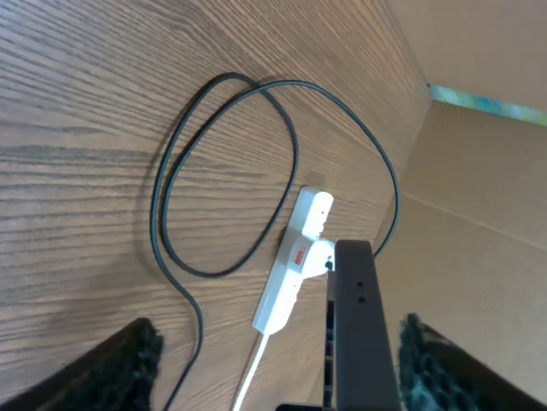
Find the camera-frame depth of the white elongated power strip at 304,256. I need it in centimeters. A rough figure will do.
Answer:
45 cm
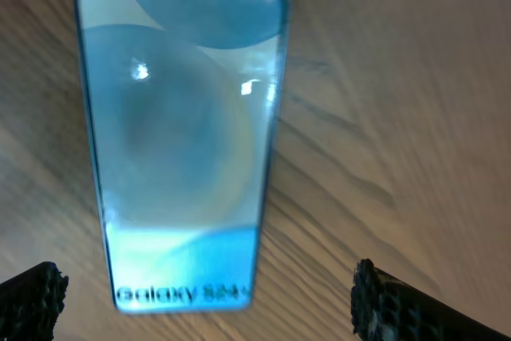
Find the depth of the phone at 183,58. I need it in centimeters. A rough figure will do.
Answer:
11 cm
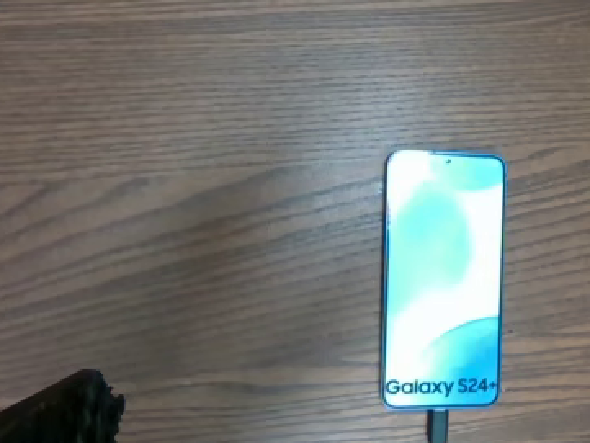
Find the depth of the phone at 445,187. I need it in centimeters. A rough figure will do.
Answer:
33 cm
